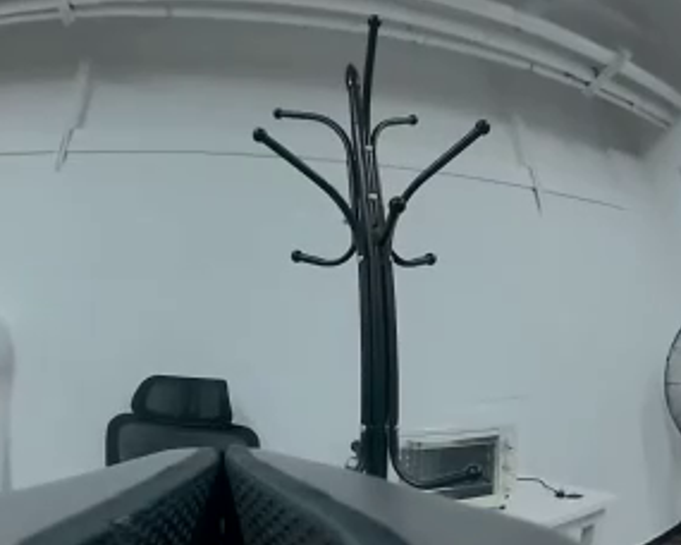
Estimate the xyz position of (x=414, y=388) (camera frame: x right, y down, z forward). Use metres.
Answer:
(0.330, 0.492, 1.583)

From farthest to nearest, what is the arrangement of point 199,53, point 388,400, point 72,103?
point 199,53, point 72,103, point 388,400

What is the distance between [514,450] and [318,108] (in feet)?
5.720

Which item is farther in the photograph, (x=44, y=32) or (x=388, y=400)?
(x=44, y=32)

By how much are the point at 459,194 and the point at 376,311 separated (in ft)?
5.220

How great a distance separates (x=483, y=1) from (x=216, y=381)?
6.939 ft

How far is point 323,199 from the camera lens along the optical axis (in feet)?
5.574

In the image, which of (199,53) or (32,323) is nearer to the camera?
(32,323)

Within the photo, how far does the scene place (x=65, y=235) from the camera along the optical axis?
1258 mm

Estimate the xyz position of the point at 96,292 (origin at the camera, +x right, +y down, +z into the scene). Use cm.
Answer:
(-97.9, 8.9, 124.5)

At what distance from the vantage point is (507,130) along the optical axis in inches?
89.08

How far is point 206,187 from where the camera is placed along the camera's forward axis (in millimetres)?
1533

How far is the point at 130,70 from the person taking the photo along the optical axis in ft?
5.284

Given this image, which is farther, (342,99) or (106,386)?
(342,99)

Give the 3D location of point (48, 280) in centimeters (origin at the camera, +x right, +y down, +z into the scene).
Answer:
(-120.1, 4.0, 118.5)

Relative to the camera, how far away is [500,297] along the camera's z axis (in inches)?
72.64

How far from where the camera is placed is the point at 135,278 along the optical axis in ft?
4.315

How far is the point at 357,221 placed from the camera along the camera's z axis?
0.599 metres

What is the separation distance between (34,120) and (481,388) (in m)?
2.605

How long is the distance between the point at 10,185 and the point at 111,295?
2.679ft

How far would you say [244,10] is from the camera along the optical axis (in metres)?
1.465

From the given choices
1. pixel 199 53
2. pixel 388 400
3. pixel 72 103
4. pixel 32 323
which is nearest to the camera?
pixel 388 400

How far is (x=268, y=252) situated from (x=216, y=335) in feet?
1.392
